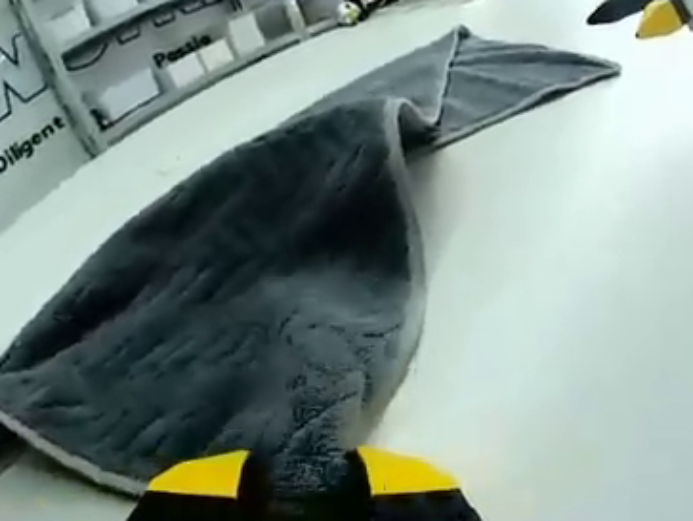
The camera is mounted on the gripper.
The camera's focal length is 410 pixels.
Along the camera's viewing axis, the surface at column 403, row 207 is 18.7 centimetres out.
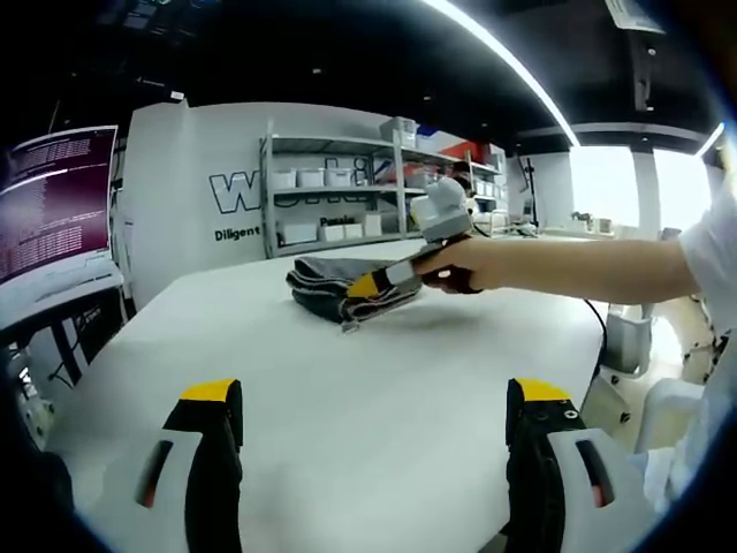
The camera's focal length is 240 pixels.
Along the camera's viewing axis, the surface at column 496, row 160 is 444.1 centimetres out.
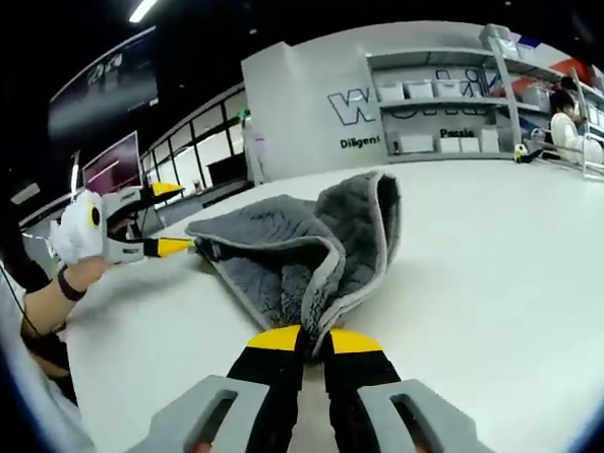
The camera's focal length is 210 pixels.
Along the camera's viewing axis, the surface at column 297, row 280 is 15.0 centimetres out.
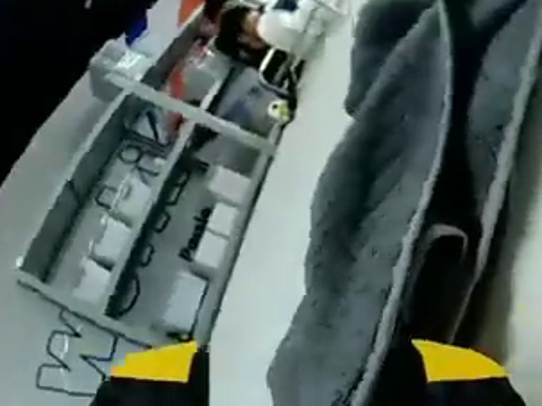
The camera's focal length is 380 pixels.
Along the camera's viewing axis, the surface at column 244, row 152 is 309.5 centimetres out.
